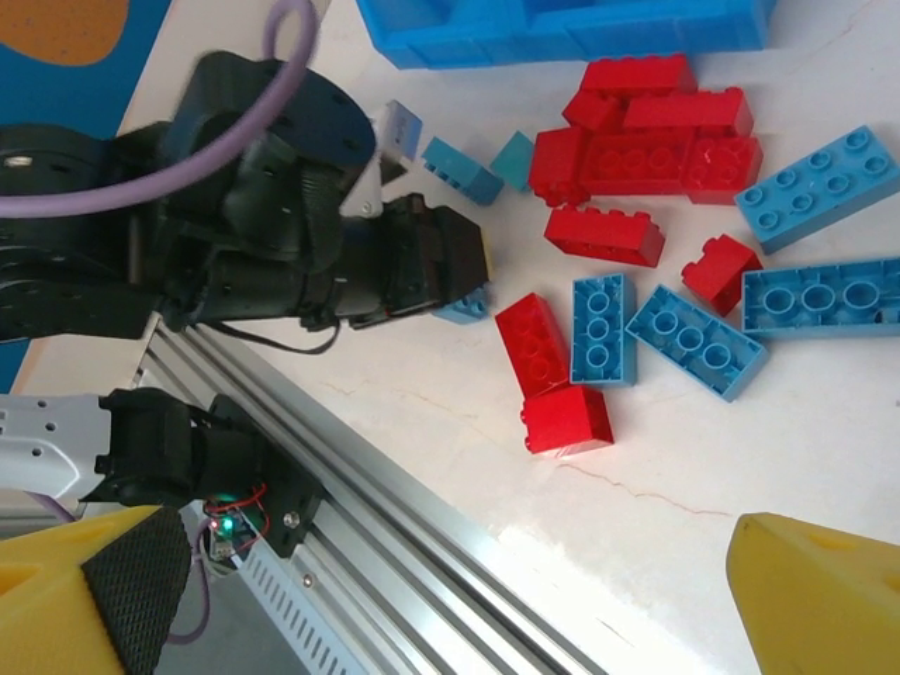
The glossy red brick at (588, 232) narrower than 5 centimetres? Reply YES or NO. YES
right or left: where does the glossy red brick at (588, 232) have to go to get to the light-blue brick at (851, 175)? right
